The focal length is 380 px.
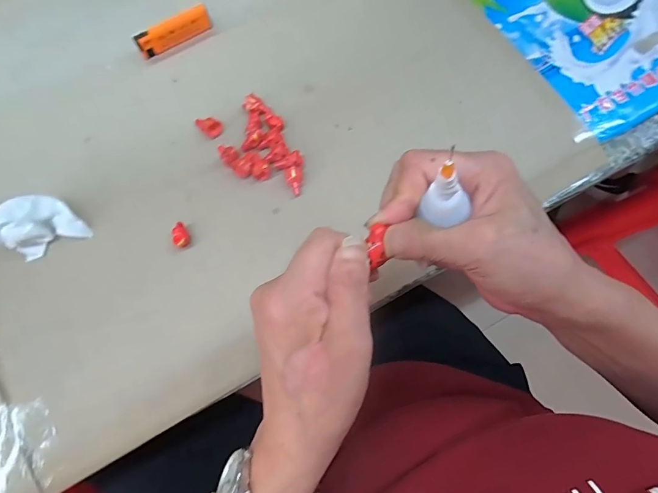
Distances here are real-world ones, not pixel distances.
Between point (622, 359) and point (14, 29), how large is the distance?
0.64 m

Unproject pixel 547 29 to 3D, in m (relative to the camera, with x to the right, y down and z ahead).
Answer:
(0.231, -0.229, 0.396)

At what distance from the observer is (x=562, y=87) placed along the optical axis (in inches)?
14.75

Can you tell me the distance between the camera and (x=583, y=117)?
1.197ft

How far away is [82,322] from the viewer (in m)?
0.32

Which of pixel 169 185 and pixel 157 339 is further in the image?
pixel 169 185

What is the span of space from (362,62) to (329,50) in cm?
4.0

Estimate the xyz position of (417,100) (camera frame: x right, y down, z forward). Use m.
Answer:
(0.090, -0.148, 0.382)

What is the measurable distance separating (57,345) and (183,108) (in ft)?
0.79

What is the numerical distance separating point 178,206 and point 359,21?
279mm

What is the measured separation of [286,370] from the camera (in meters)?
0.18

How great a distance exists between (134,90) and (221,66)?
0.298ft

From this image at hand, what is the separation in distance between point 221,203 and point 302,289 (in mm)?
193

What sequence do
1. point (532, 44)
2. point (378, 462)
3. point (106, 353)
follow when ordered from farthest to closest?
1. point (532, 44)
2. point (106, 353)
3. point (378, 462)

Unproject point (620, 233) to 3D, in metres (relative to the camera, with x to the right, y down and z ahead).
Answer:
(0.688, -0.031, 0.884)

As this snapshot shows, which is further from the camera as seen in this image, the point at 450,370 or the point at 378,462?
the point at 450,370

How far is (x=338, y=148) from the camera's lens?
1.194 feet

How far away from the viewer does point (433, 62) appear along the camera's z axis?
1.278 ft

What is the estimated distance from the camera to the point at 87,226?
1.101 feet

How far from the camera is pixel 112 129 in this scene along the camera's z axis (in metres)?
0.37

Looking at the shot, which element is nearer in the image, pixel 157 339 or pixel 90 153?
pixel 157 339

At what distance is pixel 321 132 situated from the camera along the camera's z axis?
36.6 centimetres

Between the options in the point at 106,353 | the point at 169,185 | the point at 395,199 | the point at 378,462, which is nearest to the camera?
the point at 395,199
